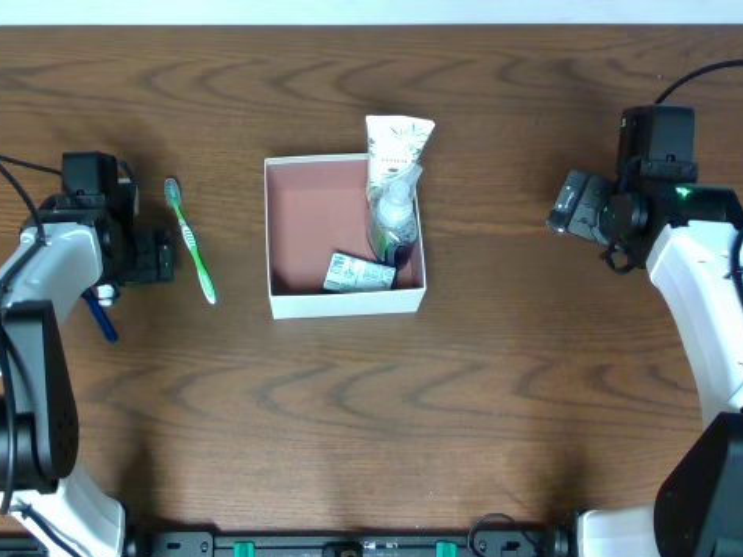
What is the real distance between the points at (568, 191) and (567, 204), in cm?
1.4
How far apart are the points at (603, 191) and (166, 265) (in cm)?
50.5
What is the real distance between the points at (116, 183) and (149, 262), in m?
0.117
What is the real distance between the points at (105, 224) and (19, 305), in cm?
21.5
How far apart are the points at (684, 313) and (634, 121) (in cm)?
20.7
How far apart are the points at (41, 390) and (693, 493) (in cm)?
42.6
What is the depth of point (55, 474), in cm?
48.4
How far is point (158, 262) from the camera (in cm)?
87.9
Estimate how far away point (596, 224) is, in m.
0.753
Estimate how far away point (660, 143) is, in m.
0.620
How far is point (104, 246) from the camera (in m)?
0.689
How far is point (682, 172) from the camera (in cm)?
62.1
